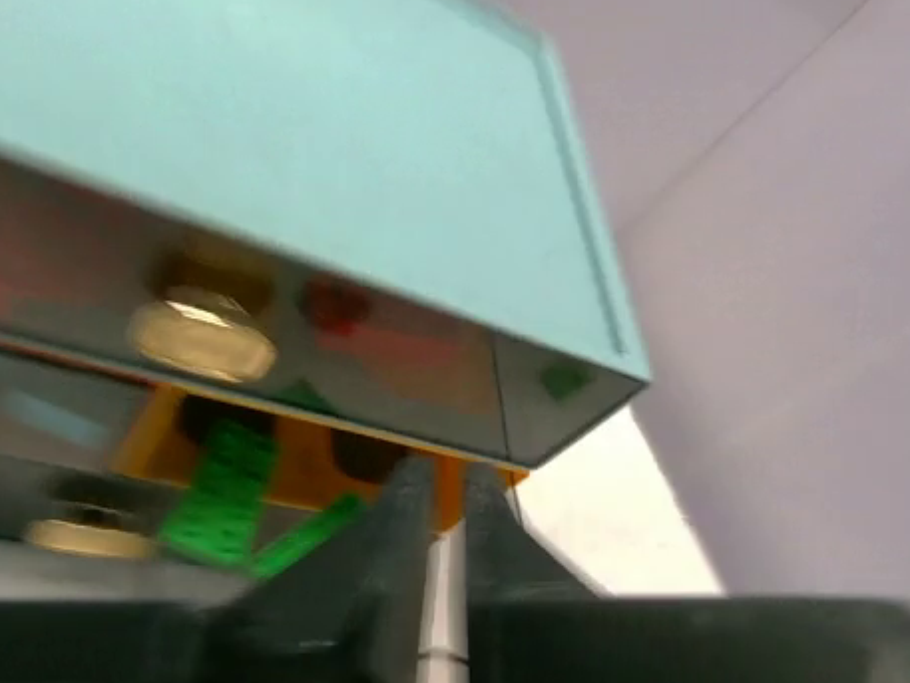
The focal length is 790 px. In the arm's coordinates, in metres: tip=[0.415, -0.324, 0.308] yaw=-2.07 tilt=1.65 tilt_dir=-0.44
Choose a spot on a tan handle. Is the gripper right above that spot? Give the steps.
Tan handle: pixel (196, 331)
Where the gripper would land: (318, 597)
Error right in the image ≈ -0.045 m
Error up in the image ≈ 0.088 m
Image right, in the arm's axes = (cos(yaw), sin(yaw)) = (cos(-2.07), sin(-2.07)) = (-0.479, -0.878)
Image up, in the arm's axes = (-sin(yaw), cos(yaw)) = (0.878, -0.479)
Move = error right × image right + error up × image up = -0.045 × (-0.479, -0.878) + 0.088 × (0.878, -0.479) = (0.099, -0.003) m
Target = tip + move = (0.415, -0.324) + (0.099, -0.003) = (0.514, -0.327) m
Distance to move = √(0.099² + (-0.003)²) = 0.099 m
Lined up (within 0.02 m)? 0.099 ≥ 0.02, so no
